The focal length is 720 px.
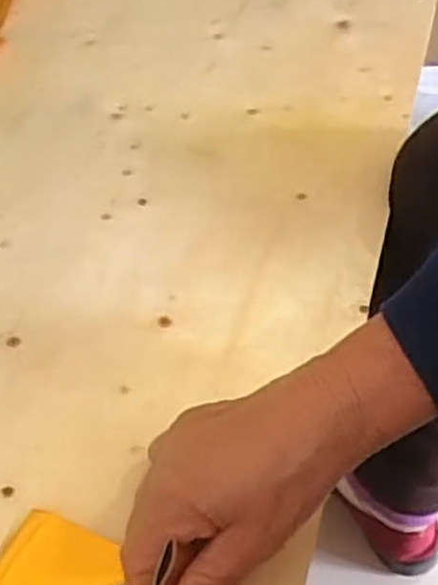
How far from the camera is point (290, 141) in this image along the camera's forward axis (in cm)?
54.8

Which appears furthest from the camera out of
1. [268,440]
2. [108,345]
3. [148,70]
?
[148,70]

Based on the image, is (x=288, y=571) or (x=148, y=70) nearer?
(x=288, y=571)

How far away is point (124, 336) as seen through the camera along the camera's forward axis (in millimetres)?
432

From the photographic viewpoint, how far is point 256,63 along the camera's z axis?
624mm

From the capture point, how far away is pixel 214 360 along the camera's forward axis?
42.1 cm

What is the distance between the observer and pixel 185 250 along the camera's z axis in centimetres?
47.4

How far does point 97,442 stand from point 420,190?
0.891ft

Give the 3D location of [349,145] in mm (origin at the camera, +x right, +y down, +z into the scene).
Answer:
(94, -106, 548)

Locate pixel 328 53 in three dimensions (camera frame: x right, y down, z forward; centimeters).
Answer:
(9.0, -20.0, 63.4)

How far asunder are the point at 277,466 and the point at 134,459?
11.5cm

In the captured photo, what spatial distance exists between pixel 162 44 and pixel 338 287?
302 mm

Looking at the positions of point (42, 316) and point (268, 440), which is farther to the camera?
point (42, 316)

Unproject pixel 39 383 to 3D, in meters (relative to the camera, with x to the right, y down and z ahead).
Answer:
(-0.104, 0.053, 0.409)

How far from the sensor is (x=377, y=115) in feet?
1.91

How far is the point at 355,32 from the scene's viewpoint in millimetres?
651

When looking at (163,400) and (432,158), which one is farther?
(432,158)

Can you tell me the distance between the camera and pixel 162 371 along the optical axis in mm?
415

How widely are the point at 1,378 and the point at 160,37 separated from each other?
1.213 feet

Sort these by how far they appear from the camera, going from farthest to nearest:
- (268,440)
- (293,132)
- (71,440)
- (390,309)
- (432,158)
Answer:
(293,132)
(432,158)
(71,440)
(390,309)
(268,440)

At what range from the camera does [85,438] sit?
15.18 inches

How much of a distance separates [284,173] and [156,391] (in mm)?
200

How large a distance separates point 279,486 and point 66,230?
27.0 cm
